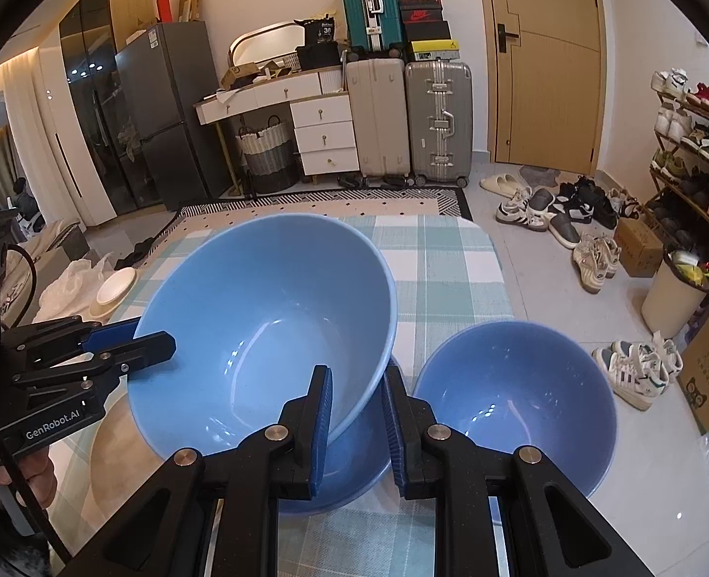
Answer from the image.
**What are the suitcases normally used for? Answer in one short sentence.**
They are used for carrying clothes and belongings when travelling.

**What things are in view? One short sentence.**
There are blue bowls on a checked tablecloth, black grippers, suitcases, a fridge, a white desk with drawers, a door and many shoes.

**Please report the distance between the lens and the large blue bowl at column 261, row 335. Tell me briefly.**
Roughly 0.23 m from the viewpoint.

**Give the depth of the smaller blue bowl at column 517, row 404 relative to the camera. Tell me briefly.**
It's 0.26 m away.

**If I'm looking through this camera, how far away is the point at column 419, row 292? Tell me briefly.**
Looks like 0.44 m.

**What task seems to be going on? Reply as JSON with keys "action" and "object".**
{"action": "picking up or placing", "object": "blue bowl"}

